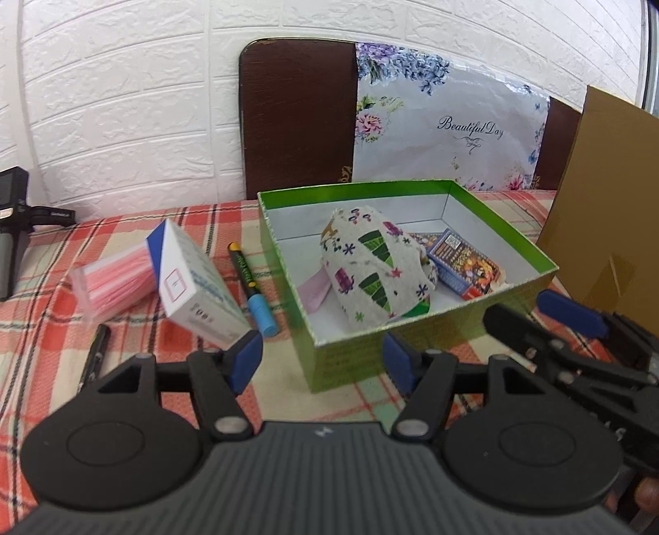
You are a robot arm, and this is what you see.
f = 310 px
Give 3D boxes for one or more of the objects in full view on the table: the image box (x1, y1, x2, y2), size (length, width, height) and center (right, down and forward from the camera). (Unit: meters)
1. yellow and blue marker: [227, 242, 279, 338]; [0.130, 0.016, 0.016]; [-0.082, 0.019, 0.300] m

